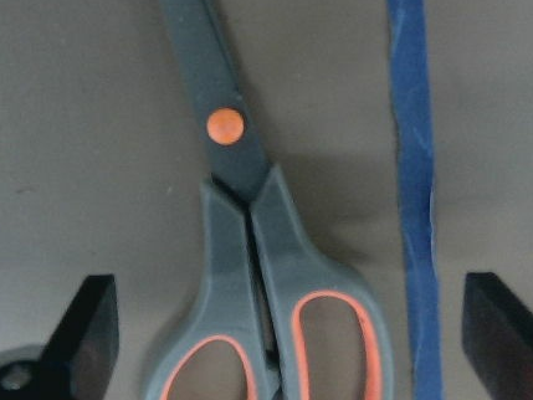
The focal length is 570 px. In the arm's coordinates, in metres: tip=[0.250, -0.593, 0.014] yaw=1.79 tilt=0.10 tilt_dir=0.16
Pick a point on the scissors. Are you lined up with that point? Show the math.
Scissors: pixel (251, 219)
Where the gripper would land: (282, 301)
Error right in the image ≈ -0.009 m
Error up in the image ≈ 0.025 m
Image right, in the arm's axes = (cos(yaw), sin(yaw)) = (cos(1.79), sin(1.79)) = (-0.217, 0.976)
Image up, in the arm's axes = (-sin(yaw), cos(yaw)) = (-0.976, -0.217)
Move = error right × image right + error up × image up = -0.009 × (-0.217, 0.976) + 0.025 × (-0.976, -0.217) = (-0.022, -0.014) m
Target = tip + move = (0.250, -0.593) + (-0.022, -0.014) = (0.228, -0.607) m
Length of the move = √((-0.022)² + (-0.014)²) = 0.026 m
Lined up (within 0.02 m)? 0.026 ≥ 0.02, so no
